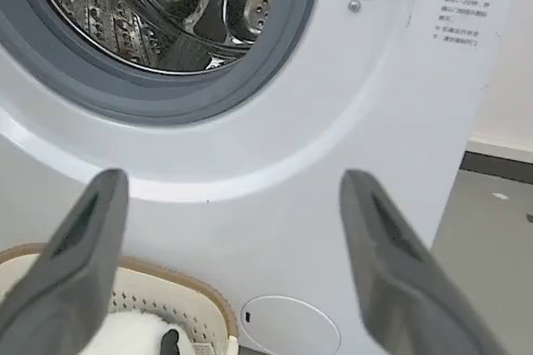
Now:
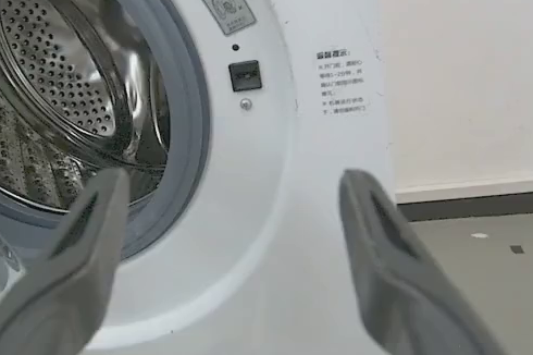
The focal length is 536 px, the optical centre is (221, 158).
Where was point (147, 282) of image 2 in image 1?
[193, 151]
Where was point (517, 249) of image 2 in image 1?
[532, 219]
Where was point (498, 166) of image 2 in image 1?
out of view
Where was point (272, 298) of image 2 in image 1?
[312, 198]
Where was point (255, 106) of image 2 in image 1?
[363, 10]
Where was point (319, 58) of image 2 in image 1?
out of view
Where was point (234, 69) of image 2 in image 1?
out of view
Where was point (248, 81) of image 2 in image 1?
out of view
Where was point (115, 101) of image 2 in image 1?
out of view
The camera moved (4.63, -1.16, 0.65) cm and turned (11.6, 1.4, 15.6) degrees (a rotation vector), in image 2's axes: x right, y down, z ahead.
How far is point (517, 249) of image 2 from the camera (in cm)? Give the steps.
In image 1: (532, 219)
Lens distortion: small
With the camera's turn undone = (532, 219) rotated by (-11.6, -1.4, -15.6) degrees = (543, 243)
Parallax in x = 543 − 517 = 26 px
Pixels from centre = 543 − 221 = 322 px
Depth = (focal length × move right − pixels from centre × move ahead) / parallax = (536 × 4.63 − 322 × 0.65) / 26 = (2481.68 − 209.3) / 26 = 2272.38 / 26 = 87.4 cm
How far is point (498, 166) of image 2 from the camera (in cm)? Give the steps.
In image 1: out of view, so can't triangulate
Estimated depth ≈ 89.1 cm
